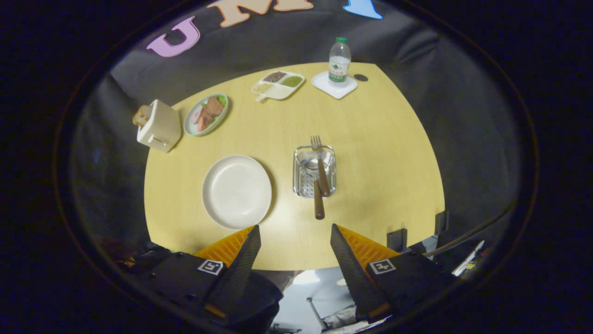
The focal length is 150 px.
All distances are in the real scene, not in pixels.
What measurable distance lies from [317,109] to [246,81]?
351 millimetres

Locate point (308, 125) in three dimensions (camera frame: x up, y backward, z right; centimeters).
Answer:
(14.4, -38.6, 2.4)

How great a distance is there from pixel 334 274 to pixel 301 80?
1.183 m

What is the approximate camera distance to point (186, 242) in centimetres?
33.4

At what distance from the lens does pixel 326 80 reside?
412 mm

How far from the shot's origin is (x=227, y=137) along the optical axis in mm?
413

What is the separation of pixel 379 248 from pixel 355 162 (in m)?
0.283

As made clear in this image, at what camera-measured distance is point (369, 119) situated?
1.216 ft

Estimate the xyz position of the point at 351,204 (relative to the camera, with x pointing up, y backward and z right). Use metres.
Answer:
(-0.081, -0.321, 0.117)

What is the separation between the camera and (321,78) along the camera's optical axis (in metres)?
0.419

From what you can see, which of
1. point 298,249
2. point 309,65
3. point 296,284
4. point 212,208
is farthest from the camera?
point 296,284

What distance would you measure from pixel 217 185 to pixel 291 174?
0.207m

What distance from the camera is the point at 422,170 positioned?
1.035 feet

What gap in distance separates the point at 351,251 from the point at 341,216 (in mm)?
235

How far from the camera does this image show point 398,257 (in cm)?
6.6

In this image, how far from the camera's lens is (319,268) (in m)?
0.285

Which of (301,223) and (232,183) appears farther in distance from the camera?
(232,183)

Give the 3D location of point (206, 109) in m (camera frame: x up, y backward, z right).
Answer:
(0.249, -0.402, -0.316)

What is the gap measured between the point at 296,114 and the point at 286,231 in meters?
0.351

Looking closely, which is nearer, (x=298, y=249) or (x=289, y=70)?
(x=298, y=249)

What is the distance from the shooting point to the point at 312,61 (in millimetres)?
491

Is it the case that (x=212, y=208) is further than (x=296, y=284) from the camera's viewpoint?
No

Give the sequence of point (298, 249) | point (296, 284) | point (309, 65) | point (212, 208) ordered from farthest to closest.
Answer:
point (296, 284), point (309, 65), point (212, 208), point (298, 249)
